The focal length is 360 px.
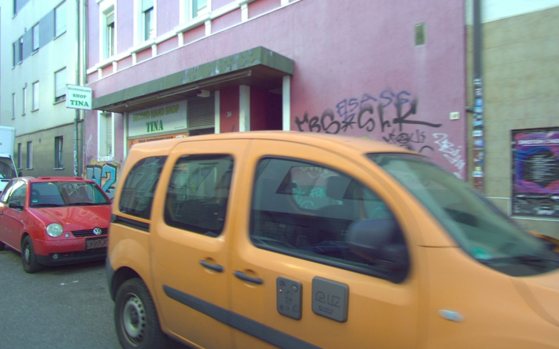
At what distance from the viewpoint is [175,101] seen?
31.1 feet

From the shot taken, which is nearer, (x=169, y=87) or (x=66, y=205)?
(x=66, y=205)

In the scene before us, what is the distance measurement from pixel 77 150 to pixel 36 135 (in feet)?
17.7

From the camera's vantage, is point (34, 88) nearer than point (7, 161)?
No

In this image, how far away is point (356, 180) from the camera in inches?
76.6

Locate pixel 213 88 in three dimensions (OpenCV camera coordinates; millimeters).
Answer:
(-1524, -1932, 8248)

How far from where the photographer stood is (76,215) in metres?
5.61

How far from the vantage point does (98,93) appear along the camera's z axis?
41.3 feet

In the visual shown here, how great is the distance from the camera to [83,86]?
13309 mm

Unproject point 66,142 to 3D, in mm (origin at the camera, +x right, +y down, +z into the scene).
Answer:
(-8889, -1297, 14642)

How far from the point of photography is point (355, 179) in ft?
5.86

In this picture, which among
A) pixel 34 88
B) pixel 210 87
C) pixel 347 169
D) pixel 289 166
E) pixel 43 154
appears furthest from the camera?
pixel 34 88

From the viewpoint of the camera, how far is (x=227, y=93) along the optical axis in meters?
8.12

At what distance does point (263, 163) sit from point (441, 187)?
39.2 inches

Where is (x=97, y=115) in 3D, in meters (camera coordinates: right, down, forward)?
(-6.50, -2.06, 12.57)

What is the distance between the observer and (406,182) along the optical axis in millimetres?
1622

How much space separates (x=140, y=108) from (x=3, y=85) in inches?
689

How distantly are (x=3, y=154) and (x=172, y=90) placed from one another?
776 centimetres

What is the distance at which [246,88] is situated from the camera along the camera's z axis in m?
7.79

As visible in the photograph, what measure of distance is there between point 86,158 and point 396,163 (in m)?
13.8

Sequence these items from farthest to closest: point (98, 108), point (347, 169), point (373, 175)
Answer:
point (98, 108) → point (347, 169) → point (373, 175)

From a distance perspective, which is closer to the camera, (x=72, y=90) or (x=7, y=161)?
(x=7, y=161)

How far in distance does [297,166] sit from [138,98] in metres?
8.31
